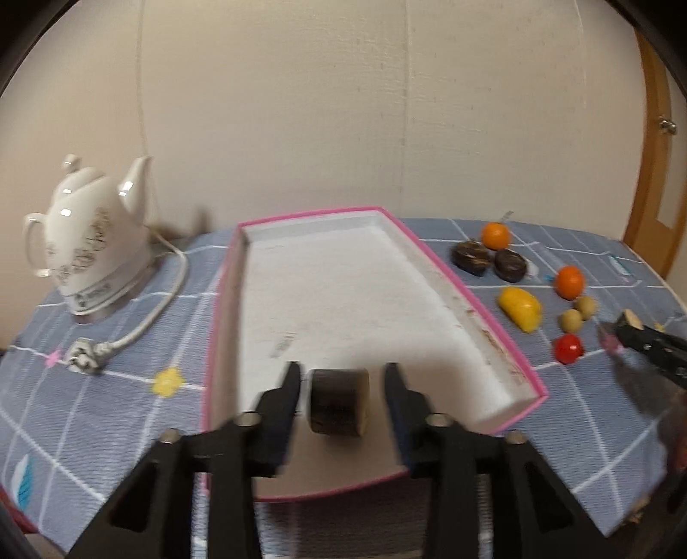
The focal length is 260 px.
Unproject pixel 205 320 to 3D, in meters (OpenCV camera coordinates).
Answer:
(-0.119, 0.019, 0.209)

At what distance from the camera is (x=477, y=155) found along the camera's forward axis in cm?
32.6

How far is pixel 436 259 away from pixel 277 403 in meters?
0.196

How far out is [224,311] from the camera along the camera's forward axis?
0.619ft

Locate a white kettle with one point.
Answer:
(81, 249)

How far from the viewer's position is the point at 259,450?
0.212 feet

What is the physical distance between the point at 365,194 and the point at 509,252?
21.4 centimetres

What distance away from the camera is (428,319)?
20.7 centimetres

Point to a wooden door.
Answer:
[657, 172]

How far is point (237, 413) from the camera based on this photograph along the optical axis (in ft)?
0.468

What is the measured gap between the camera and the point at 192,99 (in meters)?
0.240

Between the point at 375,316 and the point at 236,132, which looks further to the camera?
the point at 236,132

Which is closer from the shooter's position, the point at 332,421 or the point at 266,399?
the point at 266,399

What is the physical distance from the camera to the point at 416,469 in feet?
0.205

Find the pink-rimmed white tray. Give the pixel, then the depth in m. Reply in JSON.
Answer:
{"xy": [488, 329], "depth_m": 0.167}

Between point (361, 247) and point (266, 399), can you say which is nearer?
point (266, 399)

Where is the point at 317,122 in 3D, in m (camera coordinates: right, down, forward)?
(-0.033, -0.233, 0.293)

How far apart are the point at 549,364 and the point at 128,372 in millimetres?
345

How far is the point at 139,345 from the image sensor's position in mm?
183

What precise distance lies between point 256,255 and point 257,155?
5.81 inches
